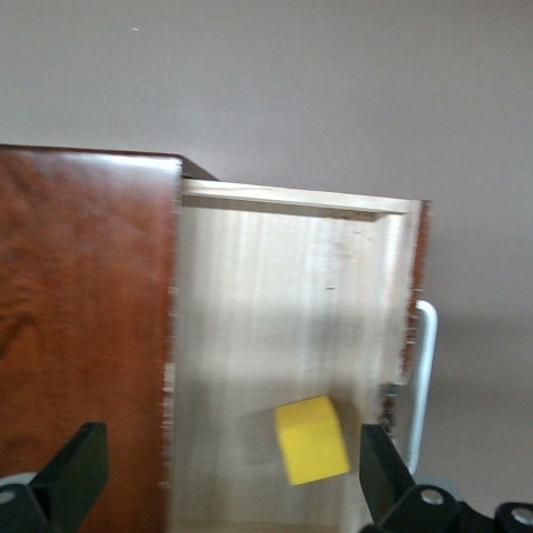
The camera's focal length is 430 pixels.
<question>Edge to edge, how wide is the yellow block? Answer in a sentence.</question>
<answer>I'd estimate 0.050 meters.</answer>
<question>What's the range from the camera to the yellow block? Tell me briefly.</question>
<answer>Looks like 0.347 meters.</answer>
